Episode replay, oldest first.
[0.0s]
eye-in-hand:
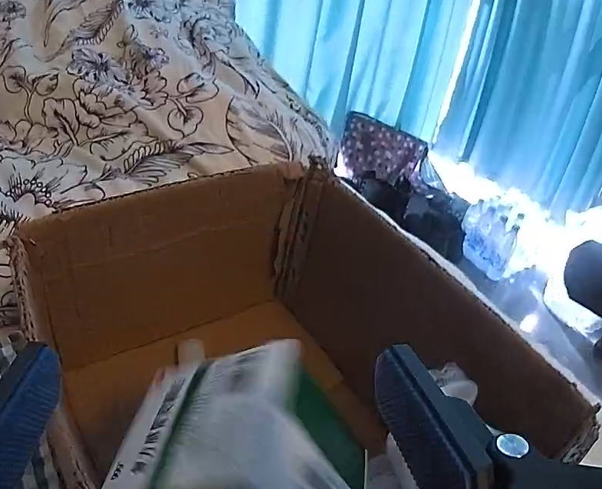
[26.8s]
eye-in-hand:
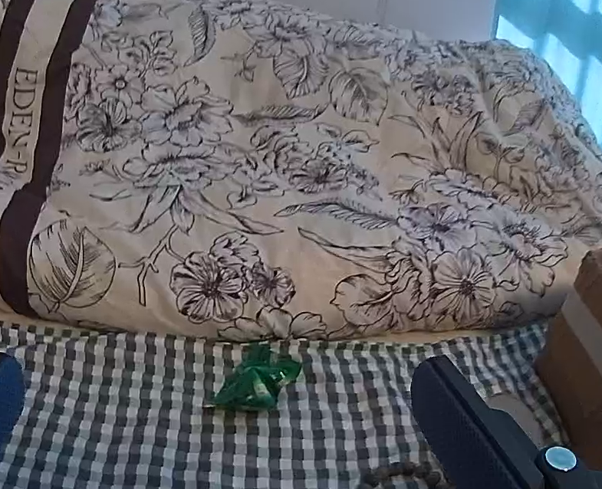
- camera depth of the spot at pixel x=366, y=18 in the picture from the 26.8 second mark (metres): 1.12
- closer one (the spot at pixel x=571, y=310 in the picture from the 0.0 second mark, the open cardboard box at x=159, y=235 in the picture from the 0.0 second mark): open cardboard box at x=159, y=235 in the picture from the 0.0 second mark
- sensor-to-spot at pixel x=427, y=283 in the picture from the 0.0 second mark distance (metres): 0.29
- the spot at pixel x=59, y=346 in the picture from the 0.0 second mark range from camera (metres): 0.31
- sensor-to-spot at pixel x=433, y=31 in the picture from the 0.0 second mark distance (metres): 1.82
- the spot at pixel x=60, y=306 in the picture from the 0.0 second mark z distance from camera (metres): 0.28
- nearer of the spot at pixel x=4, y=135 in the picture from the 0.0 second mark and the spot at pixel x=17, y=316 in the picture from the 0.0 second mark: spot at pixel x=17, y=316 in the picture from the 0.0 second mark
